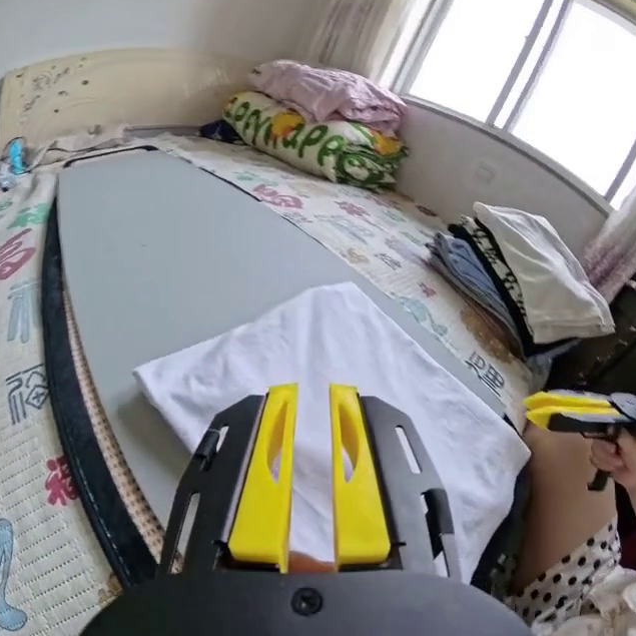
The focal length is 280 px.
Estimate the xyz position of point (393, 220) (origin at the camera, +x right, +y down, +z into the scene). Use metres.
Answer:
(0.489, -0.654, 1.815)

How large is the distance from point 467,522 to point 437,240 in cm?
122.0

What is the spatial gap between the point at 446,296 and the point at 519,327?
1.087ft

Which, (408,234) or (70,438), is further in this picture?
(408,234)

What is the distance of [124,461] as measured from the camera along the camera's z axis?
0.327 metres

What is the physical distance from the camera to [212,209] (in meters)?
1.031

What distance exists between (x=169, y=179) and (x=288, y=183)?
732 mm

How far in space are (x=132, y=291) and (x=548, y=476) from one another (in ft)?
4.020

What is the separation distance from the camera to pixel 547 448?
2.018 ft

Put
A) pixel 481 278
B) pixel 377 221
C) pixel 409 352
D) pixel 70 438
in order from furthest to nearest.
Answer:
pixel 377 221 → pixel 481 278 → pixel 409 352 → pixel 70 438

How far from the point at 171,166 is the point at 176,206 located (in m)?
0.712

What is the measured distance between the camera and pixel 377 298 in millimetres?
832

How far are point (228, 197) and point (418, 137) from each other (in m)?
2.183

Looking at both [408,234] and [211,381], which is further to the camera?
[408,234]

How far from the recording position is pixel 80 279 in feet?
1.869

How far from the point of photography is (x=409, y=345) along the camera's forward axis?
2.133 ft

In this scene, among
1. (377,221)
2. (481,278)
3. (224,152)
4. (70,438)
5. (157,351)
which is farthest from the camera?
(224,152)

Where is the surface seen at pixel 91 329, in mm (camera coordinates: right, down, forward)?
(-465, -3, 474)

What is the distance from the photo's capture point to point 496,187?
207.0 cm

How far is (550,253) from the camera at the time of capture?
1007 mm

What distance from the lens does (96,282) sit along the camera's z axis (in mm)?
576

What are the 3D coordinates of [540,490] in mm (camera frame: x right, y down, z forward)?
(669, 459, 567)

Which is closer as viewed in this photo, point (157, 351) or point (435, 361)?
point (157, 351)
